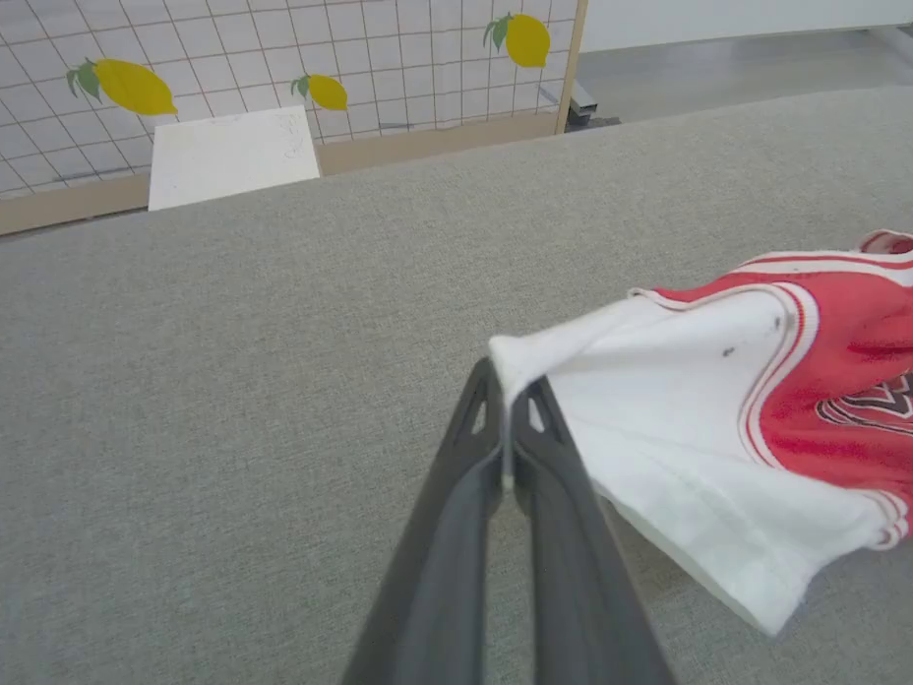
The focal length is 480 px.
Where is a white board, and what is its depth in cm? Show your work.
Position in the image: (223, 155)
Opposite edges: (151, 169), (311, 137)
Span in pixels = √((311 − 151)² + (169 − 137)²) = 163 px
Real span ≈ 21.8 cm
Distance from the camera = focal length × real span ÷ span in pixels = 480 × 21.8 ÷ 163 = 64.2 cm
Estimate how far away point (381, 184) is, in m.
0.339
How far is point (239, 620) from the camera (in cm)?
18.0
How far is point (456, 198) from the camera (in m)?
0.328
